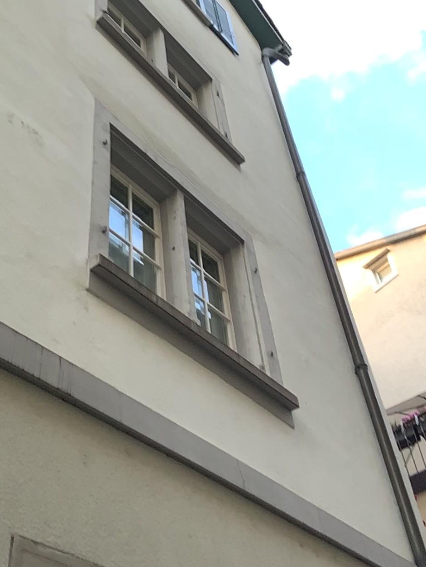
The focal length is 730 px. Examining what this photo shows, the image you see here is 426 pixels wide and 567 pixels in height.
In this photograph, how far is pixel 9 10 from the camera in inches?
181

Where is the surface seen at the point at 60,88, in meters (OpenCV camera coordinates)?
(-0.94, -1.21, 4.61)

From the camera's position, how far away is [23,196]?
3640 mm

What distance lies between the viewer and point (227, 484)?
358 cm

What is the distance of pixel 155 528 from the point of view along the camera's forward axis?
3.00 metres

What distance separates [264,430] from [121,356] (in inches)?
47.9

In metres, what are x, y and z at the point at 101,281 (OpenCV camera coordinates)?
(-0.56, -0.01, 3.71)

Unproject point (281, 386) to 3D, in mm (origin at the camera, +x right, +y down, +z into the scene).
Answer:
(450, 681, 4770)

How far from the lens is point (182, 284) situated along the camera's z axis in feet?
16.1

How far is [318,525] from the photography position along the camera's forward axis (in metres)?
4.01

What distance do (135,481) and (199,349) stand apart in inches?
49.0

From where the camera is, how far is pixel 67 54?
4954 millimetres

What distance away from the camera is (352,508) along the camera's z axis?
491 cm

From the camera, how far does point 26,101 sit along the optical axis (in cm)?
417
